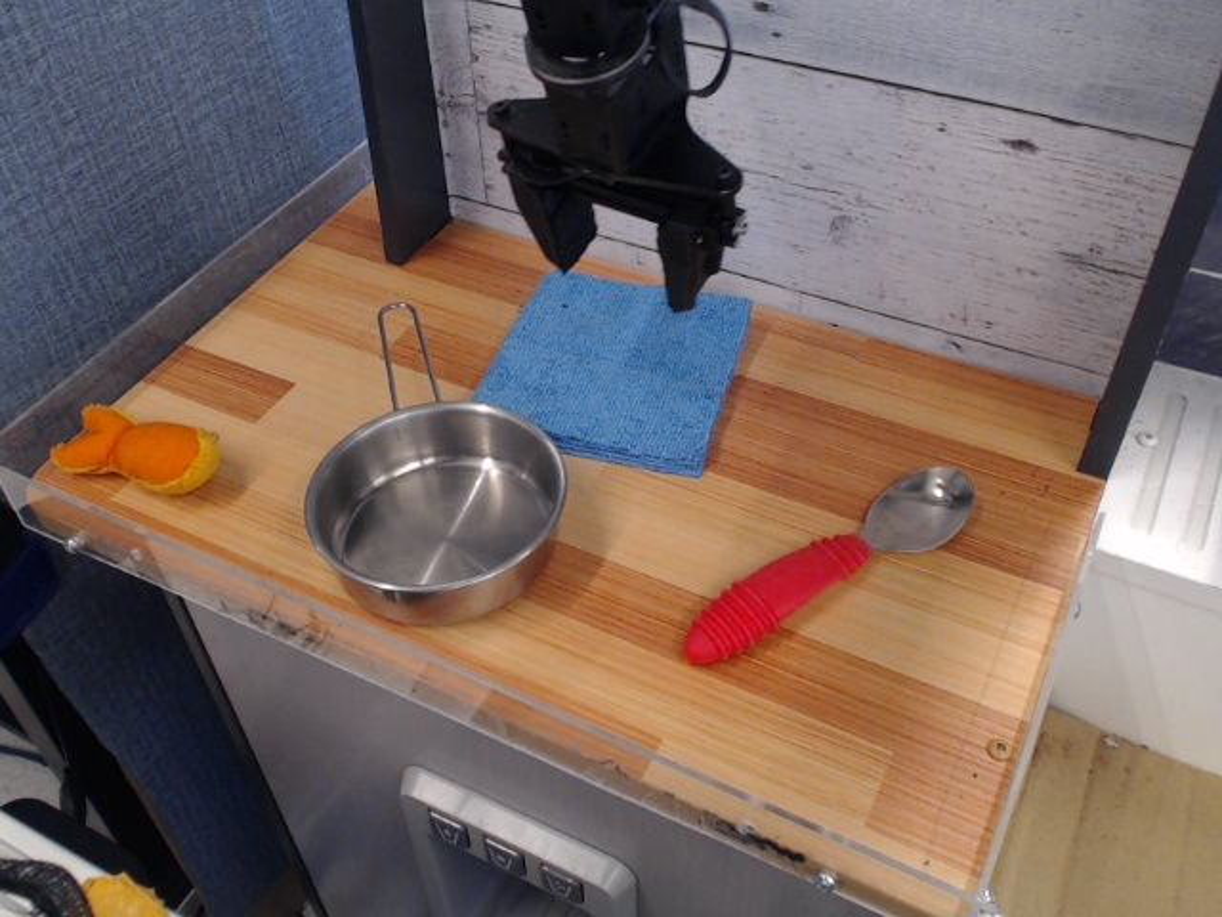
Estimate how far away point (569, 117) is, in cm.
38.8
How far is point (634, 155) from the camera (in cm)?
39.7
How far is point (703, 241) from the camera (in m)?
0.410
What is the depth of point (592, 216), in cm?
47.0
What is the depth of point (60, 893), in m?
0.258
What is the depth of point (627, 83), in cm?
37.4
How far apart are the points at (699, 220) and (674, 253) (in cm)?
1.7
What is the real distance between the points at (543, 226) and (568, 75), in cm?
9.0
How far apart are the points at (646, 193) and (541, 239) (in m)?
0.057
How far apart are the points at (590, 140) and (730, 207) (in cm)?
5.2
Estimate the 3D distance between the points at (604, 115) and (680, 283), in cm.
7.4
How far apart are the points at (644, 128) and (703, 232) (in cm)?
4.1
